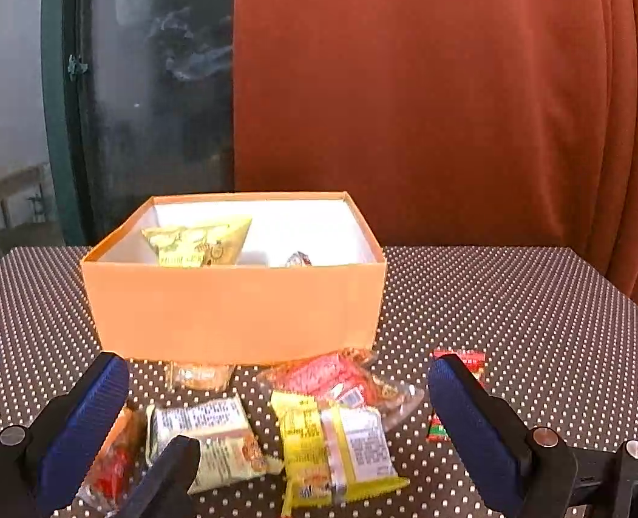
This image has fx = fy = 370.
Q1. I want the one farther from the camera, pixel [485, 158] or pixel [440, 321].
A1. Pixel [485, 158]

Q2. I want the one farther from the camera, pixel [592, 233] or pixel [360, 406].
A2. Pixel [592, 233]

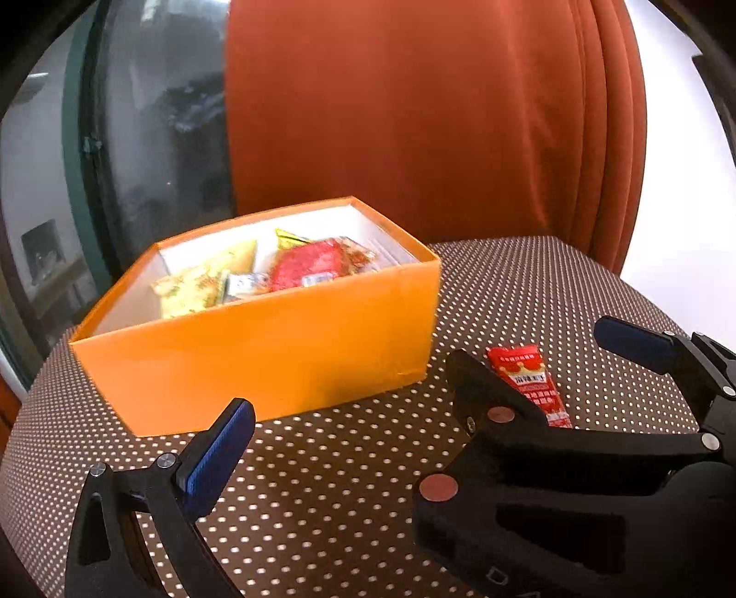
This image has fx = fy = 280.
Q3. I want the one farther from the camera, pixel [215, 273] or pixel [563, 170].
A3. Pixel [563, 170]

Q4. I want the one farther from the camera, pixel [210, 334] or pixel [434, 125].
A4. Pixel [434, 125]

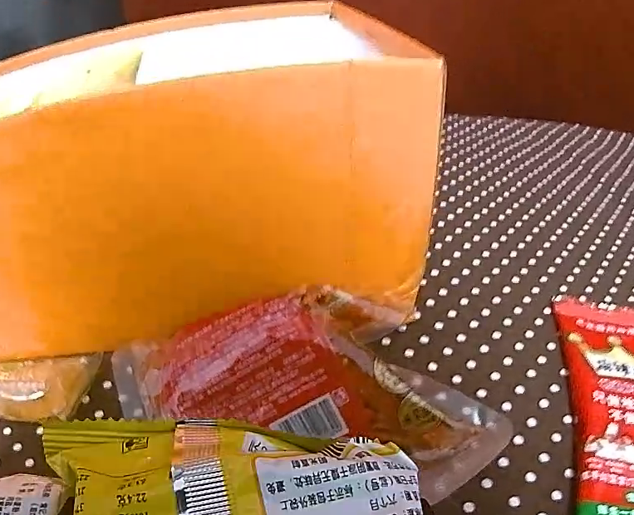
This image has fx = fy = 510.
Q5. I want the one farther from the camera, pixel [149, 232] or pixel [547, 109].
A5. Pixel [547, 109]

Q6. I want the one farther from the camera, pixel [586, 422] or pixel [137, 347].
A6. Pixel [137, 347]

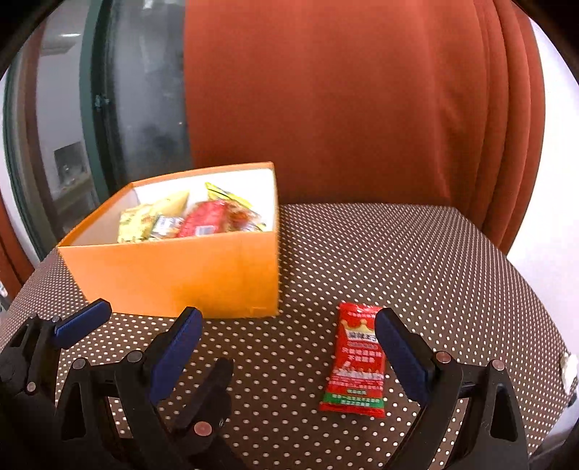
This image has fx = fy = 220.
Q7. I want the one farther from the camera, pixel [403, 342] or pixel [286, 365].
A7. Pixel [286, 365]

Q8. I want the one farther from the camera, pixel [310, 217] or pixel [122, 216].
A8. Pixel [310, 217]

